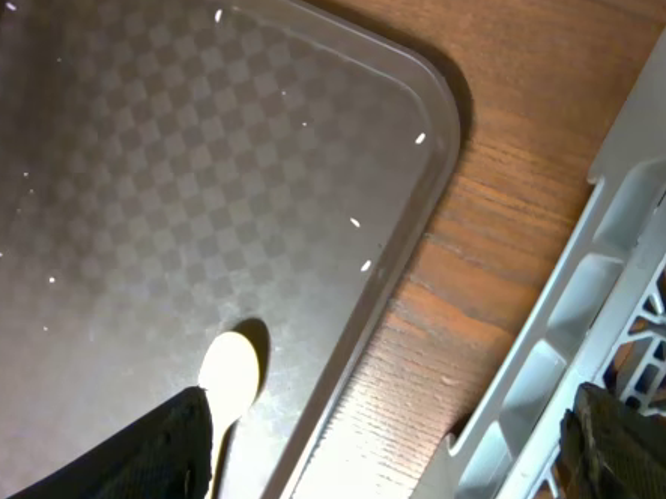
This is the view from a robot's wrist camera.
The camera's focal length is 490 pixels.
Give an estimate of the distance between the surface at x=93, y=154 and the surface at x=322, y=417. 8.0 inches.
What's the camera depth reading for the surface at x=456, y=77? 10.1 inches.
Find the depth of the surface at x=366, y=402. 10.8 inches.
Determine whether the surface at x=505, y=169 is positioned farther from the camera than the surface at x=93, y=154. Nope.
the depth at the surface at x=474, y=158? 10.1 inches.
